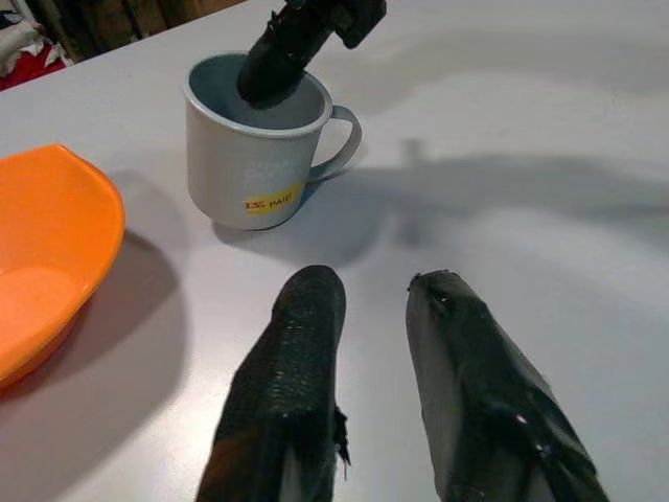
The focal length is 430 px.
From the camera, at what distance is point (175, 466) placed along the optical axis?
0.186 meters

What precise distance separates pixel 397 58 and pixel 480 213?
230 millimetres

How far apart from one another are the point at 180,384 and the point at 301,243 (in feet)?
0.356

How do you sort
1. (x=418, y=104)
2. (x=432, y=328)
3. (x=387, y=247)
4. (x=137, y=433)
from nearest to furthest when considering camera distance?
(x=432, y=328) → (x=137, y=433) → (x=387, y=247) → (x=418, y=104)

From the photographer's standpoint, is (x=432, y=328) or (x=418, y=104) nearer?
(x=432, y=328)

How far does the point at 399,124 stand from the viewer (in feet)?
1.178

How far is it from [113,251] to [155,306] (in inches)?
1.98

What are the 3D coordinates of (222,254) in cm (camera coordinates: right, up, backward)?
(-7.4, -0.2, -26.8)

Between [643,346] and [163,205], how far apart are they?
300 mm

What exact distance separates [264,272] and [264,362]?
19.6cm

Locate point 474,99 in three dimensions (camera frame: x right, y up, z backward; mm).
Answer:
(119, 135, -380)

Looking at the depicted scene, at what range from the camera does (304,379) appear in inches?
2.41

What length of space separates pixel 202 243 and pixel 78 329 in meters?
0.084

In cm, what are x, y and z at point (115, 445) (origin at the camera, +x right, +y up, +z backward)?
(-10.2, -8.8, -19.3)

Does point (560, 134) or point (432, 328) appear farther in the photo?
point (560, 134)

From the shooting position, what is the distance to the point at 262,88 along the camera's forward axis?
0.258 m

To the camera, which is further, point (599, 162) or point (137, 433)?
point (599, 162)

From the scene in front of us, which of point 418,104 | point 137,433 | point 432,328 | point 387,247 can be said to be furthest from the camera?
point 418,104

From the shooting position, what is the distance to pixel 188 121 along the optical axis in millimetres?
230

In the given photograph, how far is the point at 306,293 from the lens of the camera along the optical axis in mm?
79

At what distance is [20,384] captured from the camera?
0.704 feet

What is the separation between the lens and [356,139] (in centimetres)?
29.9

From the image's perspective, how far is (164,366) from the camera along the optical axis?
0.711 ft
